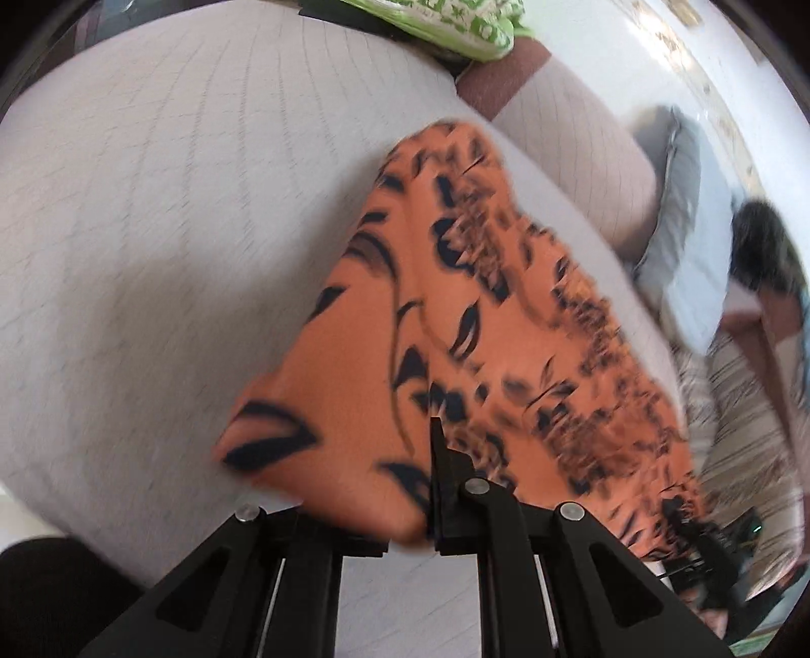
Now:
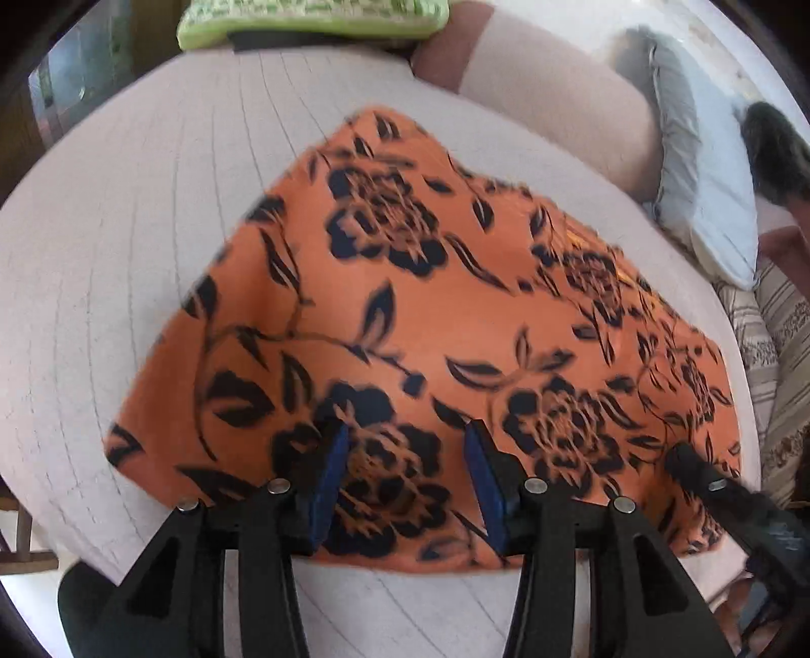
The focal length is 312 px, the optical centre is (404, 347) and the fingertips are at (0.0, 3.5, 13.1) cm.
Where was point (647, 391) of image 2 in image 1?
[621, 421]
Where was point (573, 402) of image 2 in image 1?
[574, 423]
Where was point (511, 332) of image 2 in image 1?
[542, 360]
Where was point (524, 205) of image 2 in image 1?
[553, 249]
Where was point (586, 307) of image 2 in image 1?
[585, 349]
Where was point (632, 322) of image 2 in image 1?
[613, 366]
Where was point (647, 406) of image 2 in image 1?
[620, 433]
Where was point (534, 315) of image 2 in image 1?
[556, 349]
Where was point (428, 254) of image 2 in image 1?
[500, 281]
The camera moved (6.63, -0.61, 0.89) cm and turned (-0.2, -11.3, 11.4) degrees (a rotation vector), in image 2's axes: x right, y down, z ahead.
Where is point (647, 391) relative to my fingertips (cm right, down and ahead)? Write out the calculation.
Match in image 1: (621, 421)
Lens distortion: too large to triangulate
Depth ≈ 17.3 cm
Right of the camera ≈ 17.6 cm
Down from the camera ≈ 3.1 cm
From the fingertips = (right, down, depth) − fingertips = (17.6, 3.1, 17.3) − (0.0, 3.5, 13.1) = (17.6, -0.4, 4.2) cm
Is that point where the fingertips would close? no
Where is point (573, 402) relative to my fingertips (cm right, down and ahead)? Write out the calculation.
Match in image 1: (574, 423)
Lens distortion: too large to triangulate
Depth ≈ 15.1 cm
Right of the camera ≈ 9.3 cm
Down from the camera ≈ 3.0 cm
From the fingertips = (right, down, depth) − fingertips = (9.3, 3.0, 15.1) − (0.0, 3.5, 13.1) = (9.3, -0.5, 2.0) cm
Is that point where the fingertips would close? no
